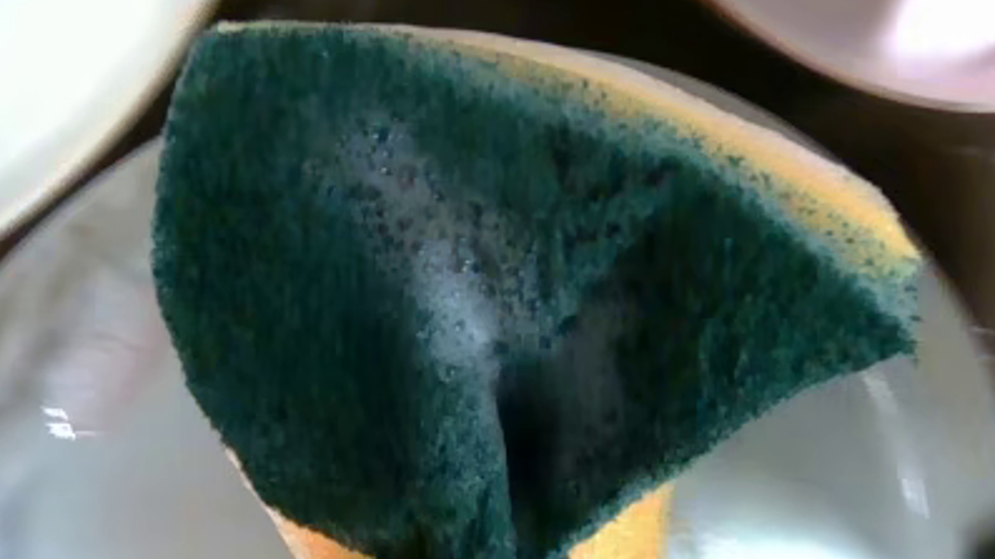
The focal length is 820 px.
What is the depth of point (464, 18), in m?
0.142
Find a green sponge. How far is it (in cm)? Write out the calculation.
Pixel: (500, 292)
Edges: (153, 226), (783, 400)
Size in pixels = √((783 - 153)² + (400 - 226)²) = 654 px
True size ≈ 6.6 cm
Distance from the camera = focal length · true size / size in pixels = 820 · 6.6 / 654 = 8.3 cm
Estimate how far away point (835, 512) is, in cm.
15.9
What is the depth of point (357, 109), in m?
0.081
